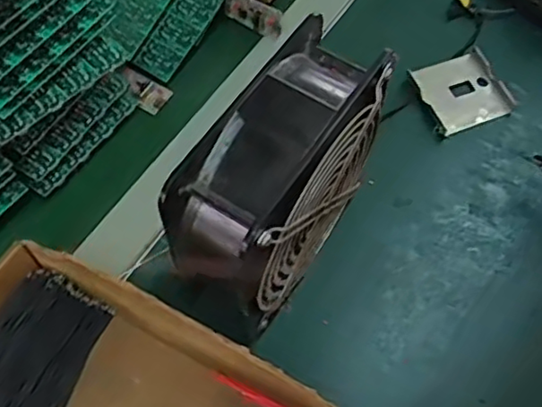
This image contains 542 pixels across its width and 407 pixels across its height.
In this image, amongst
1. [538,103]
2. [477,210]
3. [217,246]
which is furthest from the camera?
[538,103]

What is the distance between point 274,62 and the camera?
1.171 ft

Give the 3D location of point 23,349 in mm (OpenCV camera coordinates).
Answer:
(-150, 89, 396)

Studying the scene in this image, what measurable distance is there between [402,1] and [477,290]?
0.282m

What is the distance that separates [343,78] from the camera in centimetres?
36.2

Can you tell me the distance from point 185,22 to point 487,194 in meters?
0.282

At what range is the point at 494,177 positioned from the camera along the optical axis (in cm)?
49.1

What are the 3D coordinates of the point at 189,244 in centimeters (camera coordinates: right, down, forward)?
(-4.5, 2.3, 35.7)

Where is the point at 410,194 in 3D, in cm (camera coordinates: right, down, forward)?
(10.5, -0.6, 47.9)

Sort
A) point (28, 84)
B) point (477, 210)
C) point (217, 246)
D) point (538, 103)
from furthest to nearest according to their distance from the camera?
point (538, 103), point (477, 210), point (28, 84), point (217, 246)

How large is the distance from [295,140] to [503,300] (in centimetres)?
21.9

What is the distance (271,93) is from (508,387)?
0.875 ft

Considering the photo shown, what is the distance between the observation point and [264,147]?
0.320 meters

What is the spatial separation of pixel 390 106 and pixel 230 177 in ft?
0.761

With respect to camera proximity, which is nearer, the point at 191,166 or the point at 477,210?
the point at 191,166

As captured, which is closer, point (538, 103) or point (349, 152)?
point (349, 152)

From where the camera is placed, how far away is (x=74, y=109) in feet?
1.614

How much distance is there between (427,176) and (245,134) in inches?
8.38

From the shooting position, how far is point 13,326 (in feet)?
1.311

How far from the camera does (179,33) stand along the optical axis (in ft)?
1.760

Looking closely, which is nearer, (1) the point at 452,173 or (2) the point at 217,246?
(2) the point at 217,246

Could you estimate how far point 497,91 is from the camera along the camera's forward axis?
20.96 inches

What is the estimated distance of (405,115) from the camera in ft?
1.668
